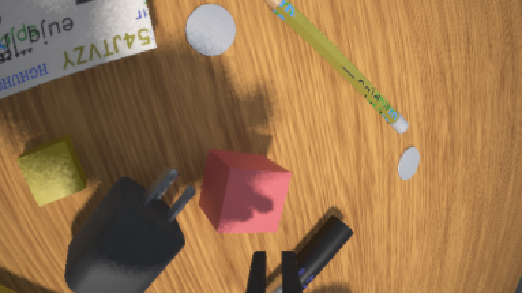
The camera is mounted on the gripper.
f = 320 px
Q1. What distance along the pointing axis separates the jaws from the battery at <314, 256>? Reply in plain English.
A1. The approach depth from the fingertips to the battery at <314, 256> is about 5.1 centimetres.

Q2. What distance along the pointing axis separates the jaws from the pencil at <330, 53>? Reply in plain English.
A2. The approach depth from the fingertips to the pencil at <330, 53> is about 6.9 centimetres.

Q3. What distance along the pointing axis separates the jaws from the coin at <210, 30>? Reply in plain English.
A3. The approach depth from the fingertips to the coin at <210, 30> is about 4.8 centimetres.

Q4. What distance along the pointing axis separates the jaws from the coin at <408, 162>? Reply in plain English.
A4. The approach depth from the fingertips to the coin at <408, 162> is about 10.8 centimetres.

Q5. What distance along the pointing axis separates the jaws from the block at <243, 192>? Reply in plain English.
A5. The approach depth from the fingertips to the block at <243, 192> is about 2.0 centimetres.

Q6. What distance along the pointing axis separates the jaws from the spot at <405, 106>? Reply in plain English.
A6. The approach depth from the fingertips to the spot at <405, 106> is about 11.0 centimetres.

